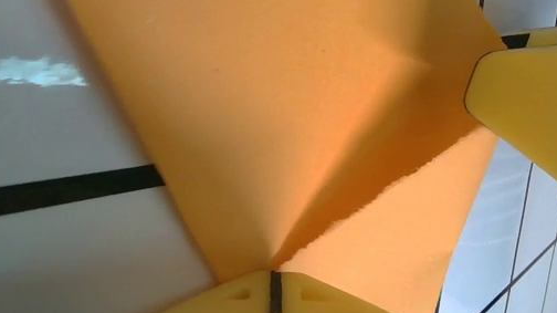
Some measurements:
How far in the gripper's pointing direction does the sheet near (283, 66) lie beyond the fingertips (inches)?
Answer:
It's 0.6 in.
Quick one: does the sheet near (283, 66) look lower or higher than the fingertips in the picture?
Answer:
In the picture, the sheet near (283, 66) appears higher than the fingertips.
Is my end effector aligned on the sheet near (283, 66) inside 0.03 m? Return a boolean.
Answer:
false
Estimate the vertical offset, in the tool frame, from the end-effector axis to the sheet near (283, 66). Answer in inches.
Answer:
Shift 1.8 in up.
